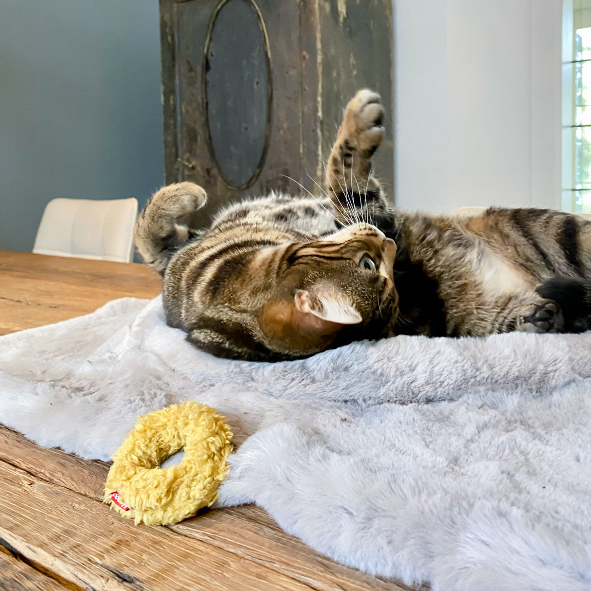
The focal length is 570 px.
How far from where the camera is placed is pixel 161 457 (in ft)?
1.83

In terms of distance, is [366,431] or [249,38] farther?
[249,38]

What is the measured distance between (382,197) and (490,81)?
6.40 feet

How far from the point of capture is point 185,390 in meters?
0.74

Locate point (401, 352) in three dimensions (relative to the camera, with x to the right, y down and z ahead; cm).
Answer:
(13, 7, 69)

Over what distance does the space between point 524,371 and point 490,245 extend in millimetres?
446

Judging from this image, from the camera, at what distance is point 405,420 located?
61 centimetres

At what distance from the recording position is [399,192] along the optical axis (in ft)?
9.86

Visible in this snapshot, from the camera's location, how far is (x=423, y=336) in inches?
31.3

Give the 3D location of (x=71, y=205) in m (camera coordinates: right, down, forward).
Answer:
(-0.97, -0.39, 2.45)

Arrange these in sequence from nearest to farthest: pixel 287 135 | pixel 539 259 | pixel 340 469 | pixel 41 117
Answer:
1. pixel 340 469
2. pixel 539 259
3. pixel 287 135
4. pixel 41 117

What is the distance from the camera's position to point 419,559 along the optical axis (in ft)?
1.28

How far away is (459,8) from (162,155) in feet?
6.85

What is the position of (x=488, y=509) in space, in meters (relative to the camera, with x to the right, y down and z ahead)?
(0.14, 0.16, 0.42)

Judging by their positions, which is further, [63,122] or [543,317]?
[63,122]

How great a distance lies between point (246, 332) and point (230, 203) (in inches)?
88.0

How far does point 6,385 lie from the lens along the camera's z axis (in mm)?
757

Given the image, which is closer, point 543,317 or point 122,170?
point 543,317

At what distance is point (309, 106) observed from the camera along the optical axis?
2.54 meters

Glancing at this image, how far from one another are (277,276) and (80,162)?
9.92ft

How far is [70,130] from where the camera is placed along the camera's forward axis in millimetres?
3340

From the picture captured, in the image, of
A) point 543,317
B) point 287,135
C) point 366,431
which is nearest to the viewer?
point 366,431

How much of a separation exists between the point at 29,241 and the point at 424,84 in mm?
2336
